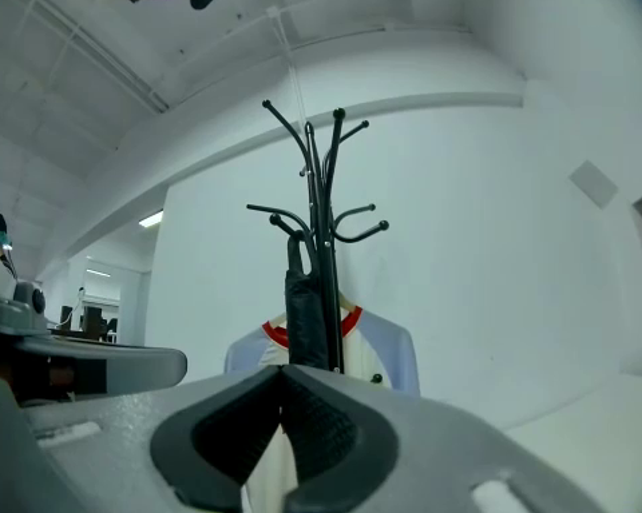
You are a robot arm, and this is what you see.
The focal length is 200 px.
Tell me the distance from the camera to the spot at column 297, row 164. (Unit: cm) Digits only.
96.3
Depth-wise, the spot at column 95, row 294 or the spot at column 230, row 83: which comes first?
spot at column 230, row 83
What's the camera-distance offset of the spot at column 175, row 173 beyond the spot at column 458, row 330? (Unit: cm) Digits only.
57.5
